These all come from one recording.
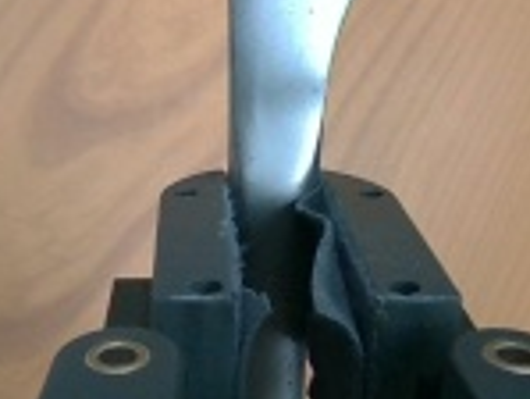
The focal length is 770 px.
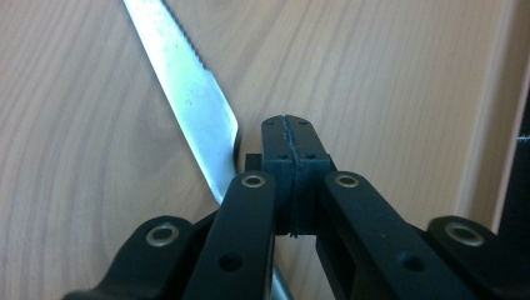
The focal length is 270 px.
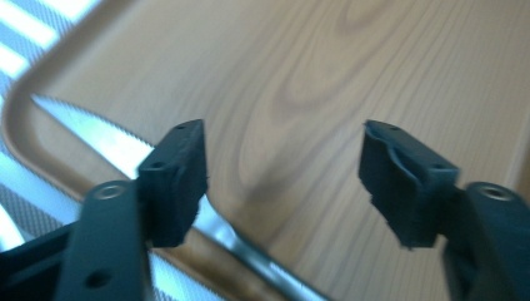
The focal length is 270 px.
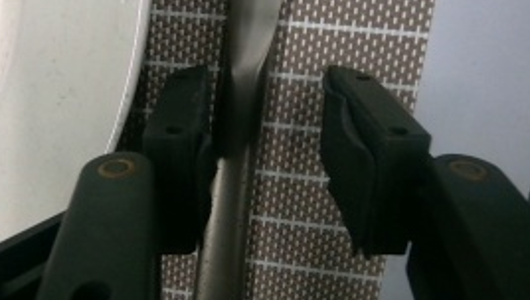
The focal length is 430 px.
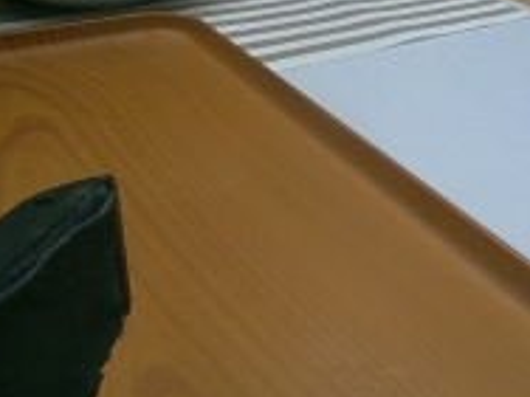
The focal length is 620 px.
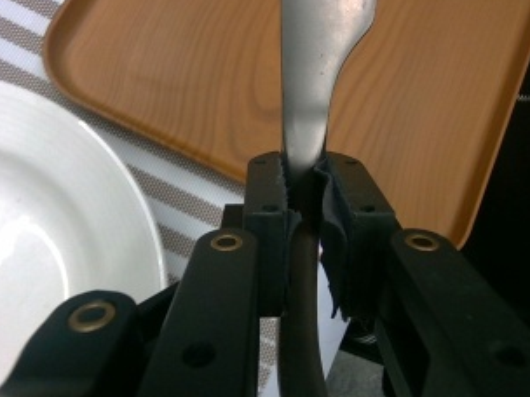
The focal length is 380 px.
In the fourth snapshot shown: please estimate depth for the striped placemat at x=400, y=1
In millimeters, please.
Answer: 101 mm
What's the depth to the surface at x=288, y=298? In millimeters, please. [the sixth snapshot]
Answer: 92 mm
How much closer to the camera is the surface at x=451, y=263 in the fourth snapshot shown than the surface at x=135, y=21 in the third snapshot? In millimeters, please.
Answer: 98 mm
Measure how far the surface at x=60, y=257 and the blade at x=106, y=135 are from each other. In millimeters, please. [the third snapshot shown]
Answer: 94 mm
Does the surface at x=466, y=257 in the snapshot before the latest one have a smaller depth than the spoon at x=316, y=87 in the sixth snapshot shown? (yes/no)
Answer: no
